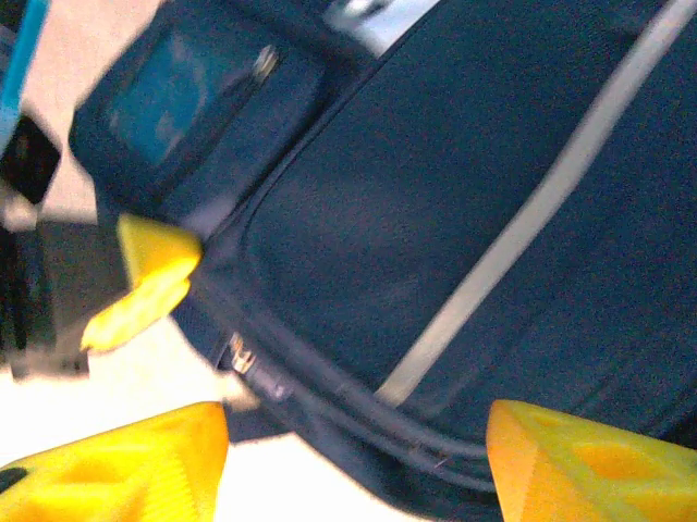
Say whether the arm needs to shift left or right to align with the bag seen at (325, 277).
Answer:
left
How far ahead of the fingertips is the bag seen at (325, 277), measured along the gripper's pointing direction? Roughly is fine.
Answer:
10 cm
